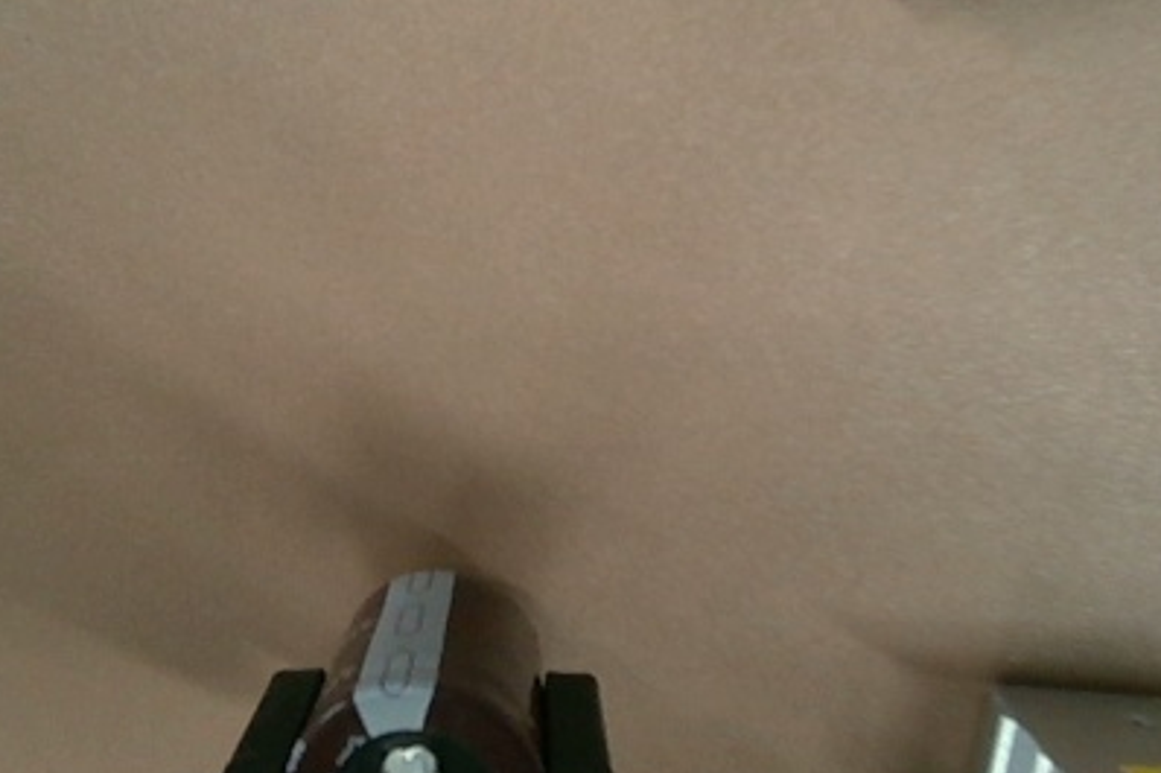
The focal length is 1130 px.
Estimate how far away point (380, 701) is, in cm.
13.0
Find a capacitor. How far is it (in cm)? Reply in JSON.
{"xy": [418, 771], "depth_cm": 12.7}
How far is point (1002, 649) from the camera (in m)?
0.18
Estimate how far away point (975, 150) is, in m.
0.16
